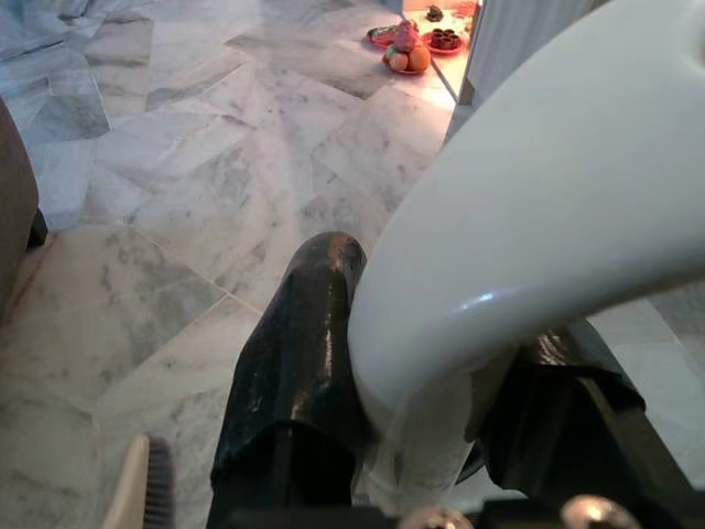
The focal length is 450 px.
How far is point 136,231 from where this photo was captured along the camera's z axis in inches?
40.68

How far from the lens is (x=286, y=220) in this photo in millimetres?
1071

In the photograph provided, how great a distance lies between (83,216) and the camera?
1.056 m

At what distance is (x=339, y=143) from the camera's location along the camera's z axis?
1258 mm

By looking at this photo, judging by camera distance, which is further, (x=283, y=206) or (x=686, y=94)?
(x=283, y=206)

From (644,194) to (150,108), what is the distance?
56.48 inches

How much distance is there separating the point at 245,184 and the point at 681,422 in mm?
1056

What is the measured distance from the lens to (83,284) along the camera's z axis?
94.1cm

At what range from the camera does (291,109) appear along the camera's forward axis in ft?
4.428

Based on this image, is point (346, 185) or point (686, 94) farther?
point (346, 185)

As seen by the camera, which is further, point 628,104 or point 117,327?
point 117,327

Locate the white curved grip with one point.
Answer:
[529, 244]

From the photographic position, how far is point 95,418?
79.4 cm

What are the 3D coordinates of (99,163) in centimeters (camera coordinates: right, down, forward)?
(-66.7, -24.5, 117.2)

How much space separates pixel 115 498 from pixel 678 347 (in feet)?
3.469

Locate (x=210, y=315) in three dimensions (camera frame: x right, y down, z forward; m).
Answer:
(-0.289, 0.120, 0.907)

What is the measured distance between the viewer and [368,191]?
114.2 cm

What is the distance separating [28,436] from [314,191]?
764mm
